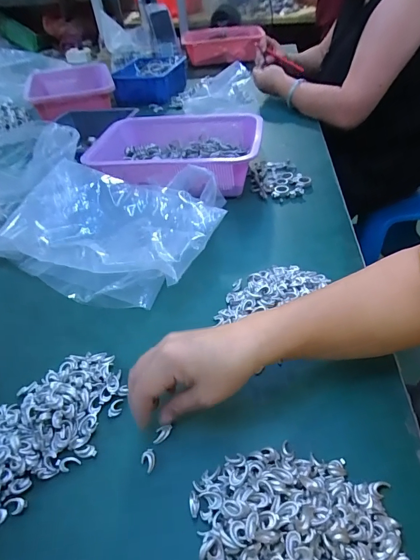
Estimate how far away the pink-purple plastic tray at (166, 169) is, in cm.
69.6
